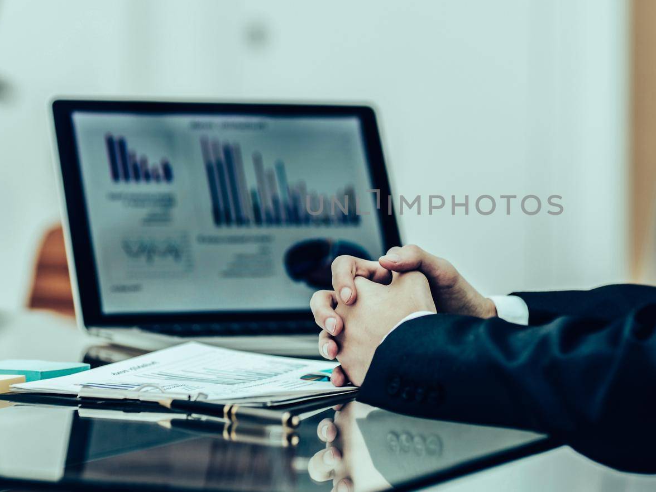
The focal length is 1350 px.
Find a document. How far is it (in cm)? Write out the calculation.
Pixel: (202, 377)
Edges: (12, 387), (352, 387)
Span in the image = 352 - 12 = 340 px
Actual span ≈ 28.7 cm
Distance = focal length × actual span / span in the image = 1350 × 28.7 / 340 = 114.0 cm
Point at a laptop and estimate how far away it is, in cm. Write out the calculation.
Pixel: (215, 216)
Edges: (65, 228), (386, 201)
Span in the image = √((386 - 65)² + (228 - 201)²) = 322 px
Actual span ≈ 34.2 cm
Distance = focal length × actual span / span in the image = 1350 × 34.2 / 322 = 143.4 cm
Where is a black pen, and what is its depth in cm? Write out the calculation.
Pixel: (234, 411)
Edges: (158, 402), (298, 420)
Span in the image = √((298 - 158)² + (420 - 402)²) = 141 px
Actual span ≈ 10.6 cm
Distance = focal length × actual span / span in the image = 1350 × 10.6 / 141 = 101.5 cm
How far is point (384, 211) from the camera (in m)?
1.480
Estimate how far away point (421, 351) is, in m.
1.073
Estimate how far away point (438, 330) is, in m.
1.084
